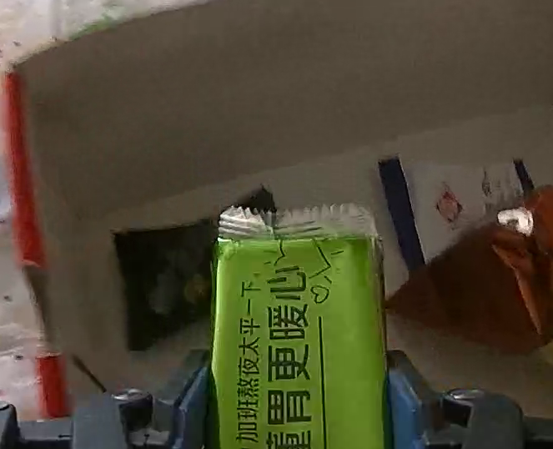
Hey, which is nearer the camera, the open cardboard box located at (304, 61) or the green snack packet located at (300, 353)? green snack packet
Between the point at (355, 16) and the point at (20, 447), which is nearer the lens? point at (20, 447)
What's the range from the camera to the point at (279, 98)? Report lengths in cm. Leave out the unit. 27.0
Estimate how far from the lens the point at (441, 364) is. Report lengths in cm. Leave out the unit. 25.6
